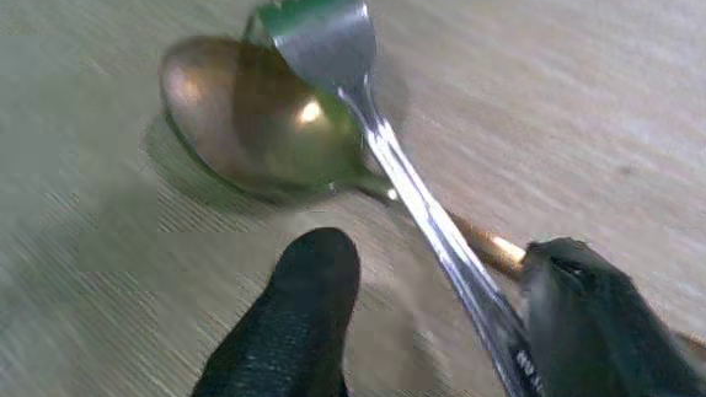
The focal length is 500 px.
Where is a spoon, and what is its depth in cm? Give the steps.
Position in the image: (274, 135)
Edge pixels: (237, 185), (313, 88)
Span in pixels = √((313 − 237)² + (185 − 88)²) = 123 px
Physical span ≈ 3.4 cm
Depth = focal length × physical span ÷ span in pixels = 500 × 3.4 ÷ 123 = 13.8 cm
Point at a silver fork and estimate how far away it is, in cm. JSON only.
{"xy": [317, 25], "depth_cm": 14.5}
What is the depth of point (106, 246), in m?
0.14
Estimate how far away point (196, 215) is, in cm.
13.8
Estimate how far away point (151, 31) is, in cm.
17.5
